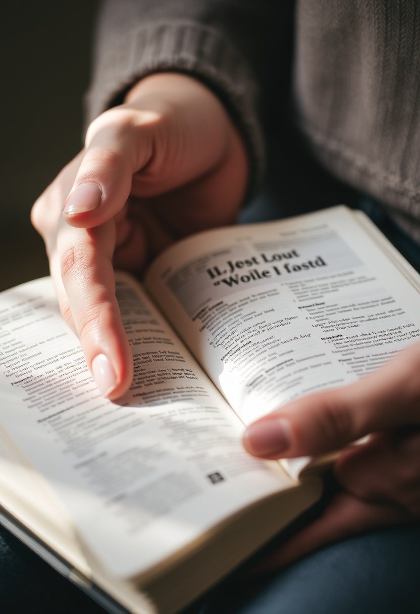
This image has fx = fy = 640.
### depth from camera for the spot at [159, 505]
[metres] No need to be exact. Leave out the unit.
0.17

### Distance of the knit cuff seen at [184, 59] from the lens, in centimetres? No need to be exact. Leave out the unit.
28

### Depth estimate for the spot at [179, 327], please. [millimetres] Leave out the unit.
232

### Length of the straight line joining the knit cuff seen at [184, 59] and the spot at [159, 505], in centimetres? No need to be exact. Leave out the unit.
20

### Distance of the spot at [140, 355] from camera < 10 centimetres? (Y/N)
N

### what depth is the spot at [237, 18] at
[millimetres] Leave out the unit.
322

